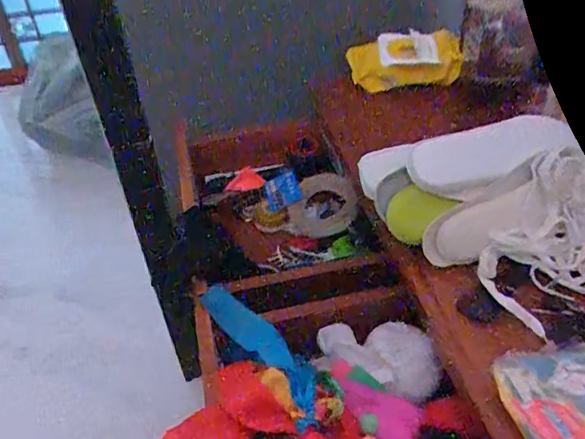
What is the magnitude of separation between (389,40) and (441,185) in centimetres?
36.1

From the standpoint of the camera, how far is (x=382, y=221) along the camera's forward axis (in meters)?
0.569

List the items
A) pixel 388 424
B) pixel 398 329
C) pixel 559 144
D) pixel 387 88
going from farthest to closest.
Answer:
pixel 387 88 → pixel 398 329 → pixel 559 144 → pixel 388 424

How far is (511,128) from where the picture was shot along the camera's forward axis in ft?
1.839

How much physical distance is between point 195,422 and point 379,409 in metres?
0.175

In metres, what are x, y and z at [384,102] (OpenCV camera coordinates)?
(0.149, -0.190, 0.841)

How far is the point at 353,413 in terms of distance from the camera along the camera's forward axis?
0.470 m

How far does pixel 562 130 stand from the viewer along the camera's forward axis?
535 millimetres

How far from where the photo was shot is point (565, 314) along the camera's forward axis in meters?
0.499

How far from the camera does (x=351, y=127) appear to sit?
2.821ft

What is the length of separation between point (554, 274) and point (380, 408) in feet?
0.733

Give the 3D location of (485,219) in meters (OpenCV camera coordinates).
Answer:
(0.202, 0.000, 0.544)

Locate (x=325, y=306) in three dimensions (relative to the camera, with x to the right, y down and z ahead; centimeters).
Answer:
(3.8, 10.1, 60.1)

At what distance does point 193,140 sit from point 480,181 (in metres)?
0.304

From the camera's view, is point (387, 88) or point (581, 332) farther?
point (387, 88)

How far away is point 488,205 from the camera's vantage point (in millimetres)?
544

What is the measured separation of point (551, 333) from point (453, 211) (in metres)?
0.150

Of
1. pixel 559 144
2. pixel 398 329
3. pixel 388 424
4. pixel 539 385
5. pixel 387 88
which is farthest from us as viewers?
pixel 387 88

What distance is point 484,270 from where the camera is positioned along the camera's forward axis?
535mm

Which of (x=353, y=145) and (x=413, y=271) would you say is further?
(x=353, y=145)

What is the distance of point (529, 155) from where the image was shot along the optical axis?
54.1 cm

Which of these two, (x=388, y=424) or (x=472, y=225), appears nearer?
(x=388, y=424)

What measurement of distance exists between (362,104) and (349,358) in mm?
435
